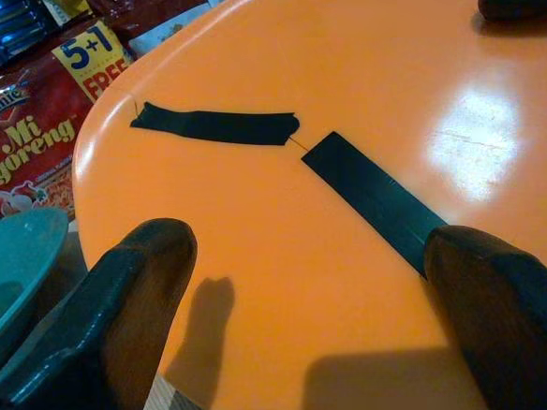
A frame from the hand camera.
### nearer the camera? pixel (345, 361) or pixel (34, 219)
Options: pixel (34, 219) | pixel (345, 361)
pixel (345, 361)

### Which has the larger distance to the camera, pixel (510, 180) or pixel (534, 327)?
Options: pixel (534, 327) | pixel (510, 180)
pixel (510, 180)

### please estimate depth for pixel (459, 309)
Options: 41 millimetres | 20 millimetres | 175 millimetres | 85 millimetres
85 millimetres

